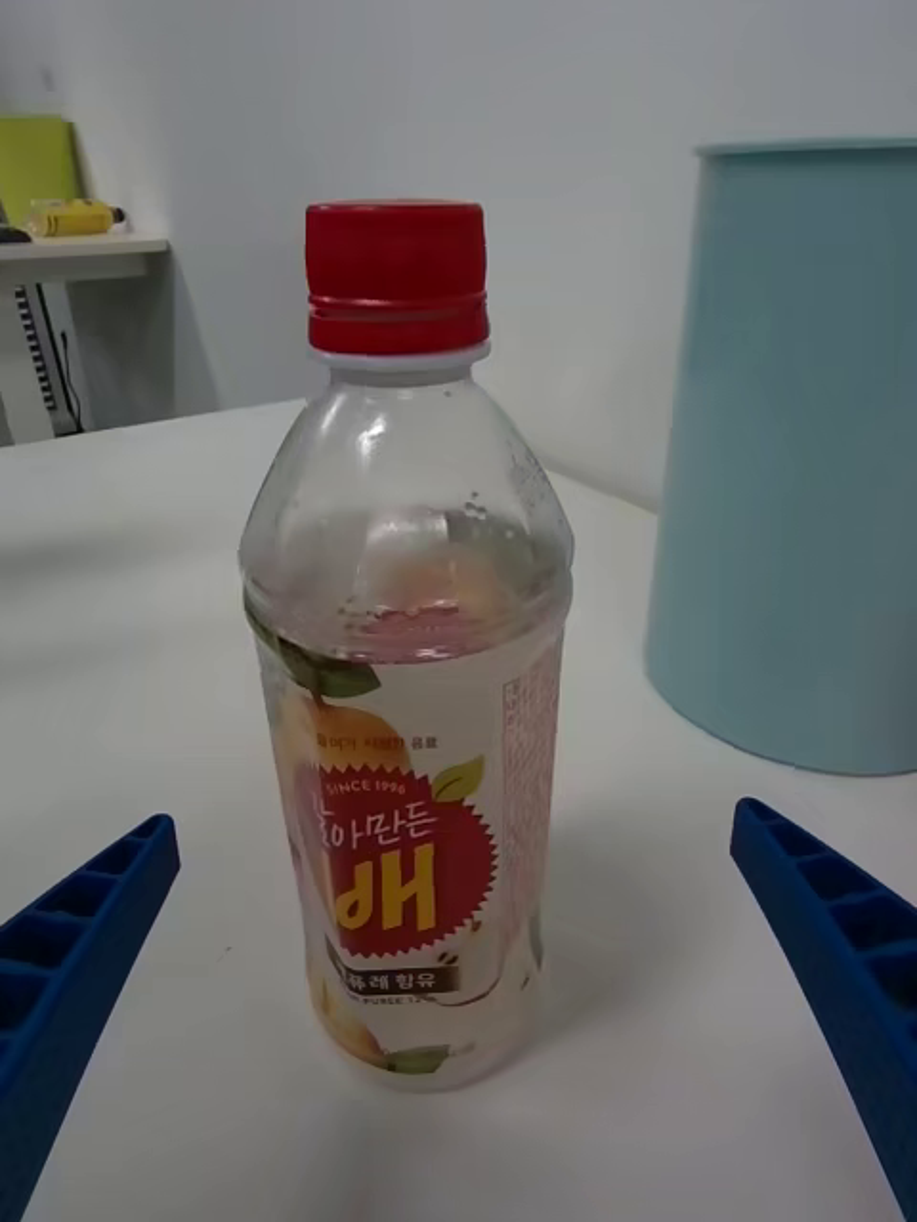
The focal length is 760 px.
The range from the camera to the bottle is 5.2 inches.
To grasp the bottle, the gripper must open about 2.4 inches.
